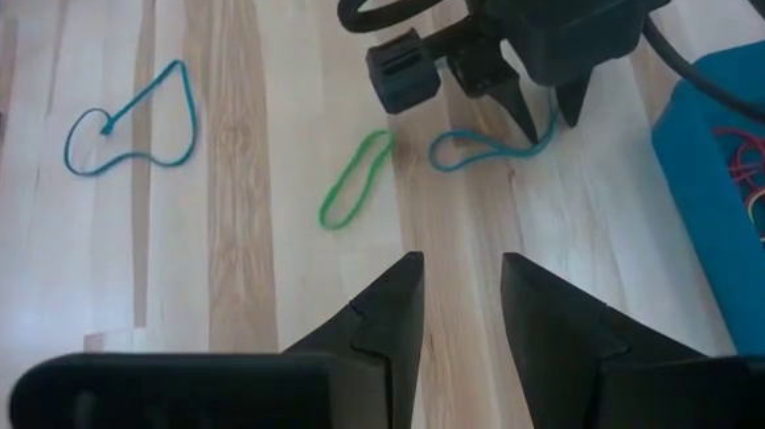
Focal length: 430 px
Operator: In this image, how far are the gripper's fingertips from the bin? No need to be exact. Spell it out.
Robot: eighteen centimetres
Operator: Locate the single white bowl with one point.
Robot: single white bowl not visible
